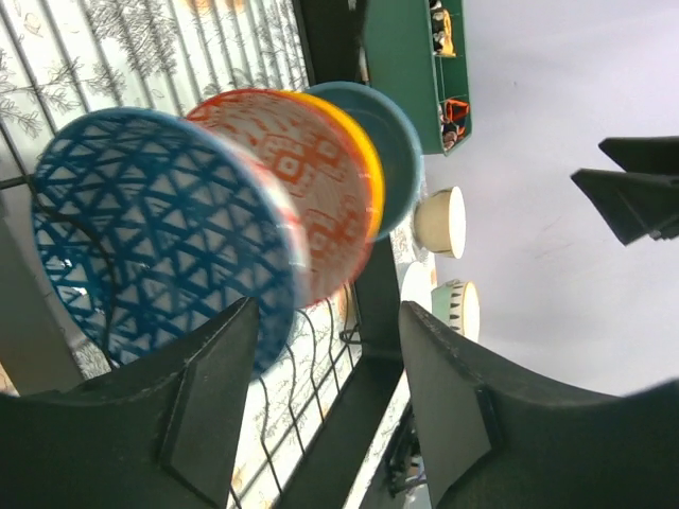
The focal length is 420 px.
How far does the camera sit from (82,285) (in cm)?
18.0

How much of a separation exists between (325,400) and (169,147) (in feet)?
1.066

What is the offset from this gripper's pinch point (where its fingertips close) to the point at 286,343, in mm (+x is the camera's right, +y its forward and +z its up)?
(-15, 2, -13)

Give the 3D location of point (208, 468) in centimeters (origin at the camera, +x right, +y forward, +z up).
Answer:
(-2.8, 9.4, -4.8)

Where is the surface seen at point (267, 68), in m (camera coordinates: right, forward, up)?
(-0.051, 0.332, 0.153)

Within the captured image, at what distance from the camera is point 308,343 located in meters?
0.383

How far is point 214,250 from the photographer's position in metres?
0.162

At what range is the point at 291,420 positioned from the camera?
1.169 feet

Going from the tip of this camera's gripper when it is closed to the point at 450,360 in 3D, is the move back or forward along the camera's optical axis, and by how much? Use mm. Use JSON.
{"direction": "back", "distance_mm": 60}

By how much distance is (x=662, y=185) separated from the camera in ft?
1.111

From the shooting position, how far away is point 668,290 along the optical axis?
66.9 centimetres

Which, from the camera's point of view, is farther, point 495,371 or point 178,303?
point 178,303

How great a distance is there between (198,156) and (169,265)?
0.187 feet

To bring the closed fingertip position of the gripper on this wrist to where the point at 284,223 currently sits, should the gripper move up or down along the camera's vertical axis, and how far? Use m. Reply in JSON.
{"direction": "up", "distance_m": 0.029}

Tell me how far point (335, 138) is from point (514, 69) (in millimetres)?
593

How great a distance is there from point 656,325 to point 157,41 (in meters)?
0.828

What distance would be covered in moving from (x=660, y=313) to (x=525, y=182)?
12.20 inches

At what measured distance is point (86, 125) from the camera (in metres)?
0.141

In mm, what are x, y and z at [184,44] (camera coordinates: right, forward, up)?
(-92, 256, 133)

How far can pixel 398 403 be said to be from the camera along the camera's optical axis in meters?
0.600

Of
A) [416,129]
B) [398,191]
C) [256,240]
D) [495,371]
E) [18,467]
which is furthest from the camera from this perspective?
[416,129]

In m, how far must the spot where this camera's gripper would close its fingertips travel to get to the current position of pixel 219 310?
0.051

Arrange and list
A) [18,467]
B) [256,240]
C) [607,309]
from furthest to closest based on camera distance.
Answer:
[607,309] > [256,240] > [18,467]

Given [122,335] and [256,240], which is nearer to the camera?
[256,240]

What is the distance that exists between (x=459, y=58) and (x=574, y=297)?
0.457m

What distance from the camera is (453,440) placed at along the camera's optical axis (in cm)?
8.5

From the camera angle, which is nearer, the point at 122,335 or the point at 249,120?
the point at 122,335
